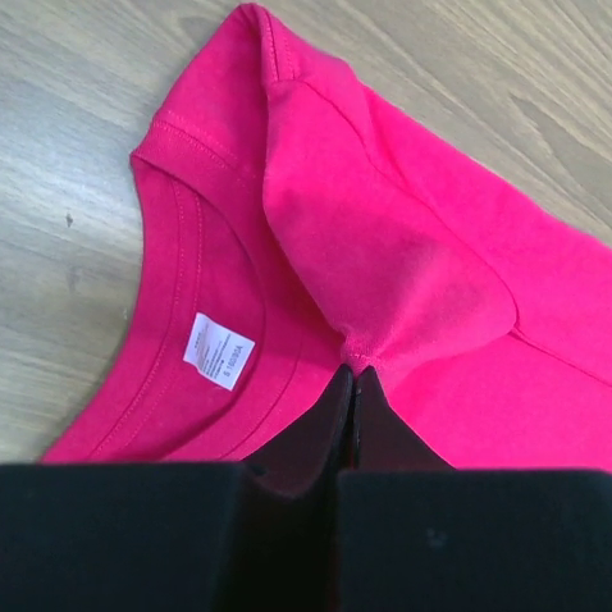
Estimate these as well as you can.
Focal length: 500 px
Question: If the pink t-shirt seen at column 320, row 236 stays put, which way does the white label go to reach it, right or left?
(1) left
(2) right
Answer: 2

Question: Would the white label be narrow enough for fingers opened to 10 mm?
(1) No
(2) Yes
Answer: 1

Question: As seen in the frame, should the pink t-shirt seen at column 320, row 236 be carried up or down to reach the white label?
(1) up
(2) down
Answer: 2

